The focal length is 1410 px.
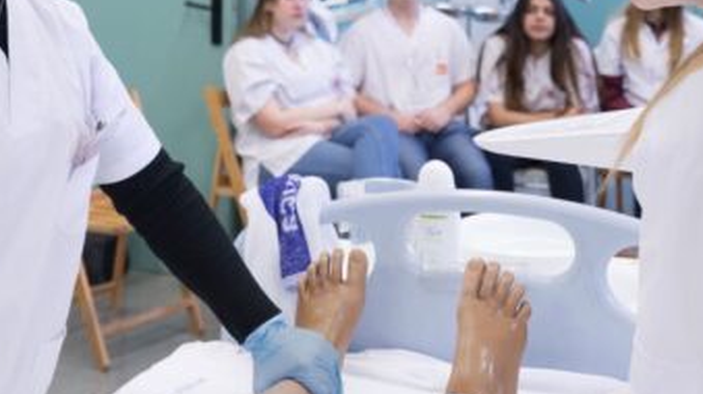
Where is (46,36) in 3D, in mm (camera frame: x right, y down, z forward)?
(-325, -171, 1488)

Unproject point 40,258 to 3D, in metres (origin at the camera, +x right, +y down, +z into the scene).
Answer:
(-0.32, 0.06, 1.43)

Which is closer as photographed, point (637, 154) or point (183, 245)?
point (637, 154)

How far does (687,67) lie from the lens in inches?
36.9

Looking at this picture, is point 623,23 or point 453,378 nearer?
point 453,378

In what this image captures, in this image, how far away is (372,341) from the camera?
6.98ft

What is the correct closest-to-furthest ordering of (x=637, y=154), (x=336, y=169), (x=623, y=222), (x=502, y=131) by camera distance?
(x=637, y=154) < (x=502, y=131) < (x=623, y=222) < (x=336, y=169)

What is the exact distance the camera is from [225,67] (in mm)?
4419

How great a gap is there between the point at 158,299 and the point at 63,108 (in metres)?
3.12

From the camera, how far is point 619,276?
2.27 metres

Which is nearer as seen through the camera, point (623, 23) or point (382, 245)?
point (382, 245)

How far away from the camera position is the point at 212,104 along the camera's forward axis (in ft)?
14.4

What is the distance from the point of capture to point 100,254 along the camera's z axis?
4562 millimetres

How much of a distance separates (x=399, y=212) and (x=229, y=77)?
94.8 inches

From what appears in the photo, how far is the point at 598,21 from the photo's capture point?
6758 millimetres

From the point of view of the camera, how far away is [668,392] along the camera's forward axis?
96 centimetres

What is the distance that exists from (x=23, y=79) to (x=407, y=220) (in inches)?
32.2

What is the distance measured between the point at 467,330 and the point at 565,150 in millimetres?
448

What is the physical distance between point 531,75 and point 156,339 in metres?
1.65

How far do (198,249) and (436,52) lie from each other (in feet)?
10.8

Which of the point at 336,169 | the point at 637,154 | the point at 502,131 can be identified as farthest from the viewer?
the point at 336,169

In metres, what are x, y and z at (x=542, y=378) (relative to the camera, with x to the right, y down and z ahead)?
(0.26, 0.25, 1.94)

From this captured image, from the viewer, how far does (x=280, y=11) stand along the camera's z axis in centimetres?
441
